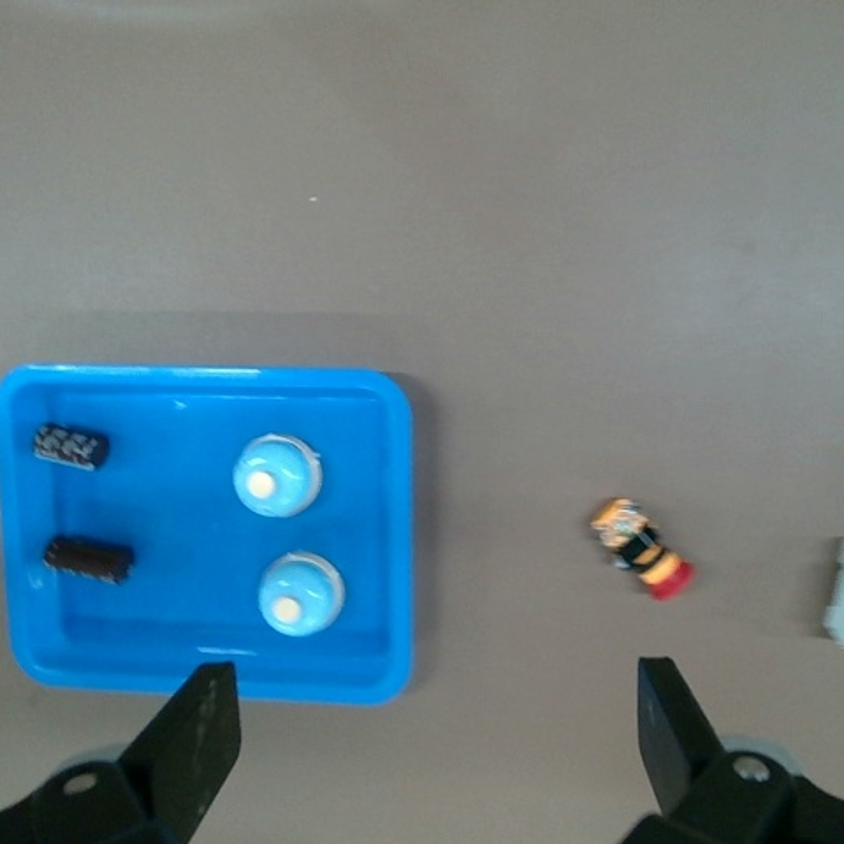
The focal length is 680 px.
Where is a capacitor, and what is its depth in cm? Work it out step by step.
Position in the image: (72, 447)
Opposite edges: (34, 437), (105, 455)
Size in the image = √((105 - 34)² + (455 - 437)²) = 73 px
Physical size ≈ 5.5 cm
Depth = focal length × physical size / size in the image = 680 × 5.5 / 73 = 51.2 cm
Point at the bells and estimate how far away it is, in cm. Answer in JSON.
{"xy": [276, 475], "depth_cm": 50.6}
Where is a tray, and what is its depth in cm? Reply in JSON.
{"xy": [196, 378], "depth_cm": 51.0}
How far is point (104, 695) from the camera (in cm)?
58.5
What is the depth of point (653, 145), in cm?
49.1
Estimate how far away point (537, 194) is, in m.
0.50
